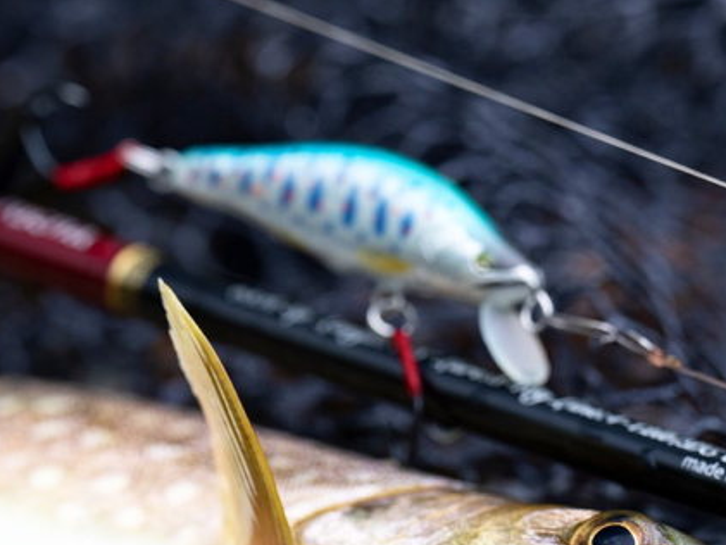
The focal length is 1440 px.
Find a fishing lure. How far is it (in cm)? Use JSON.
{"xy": [364, 228], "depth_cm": 17.0}
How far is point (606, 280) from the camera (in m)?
0.20
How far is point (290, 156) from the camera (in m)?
0.18
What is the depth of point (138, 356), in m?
0.23
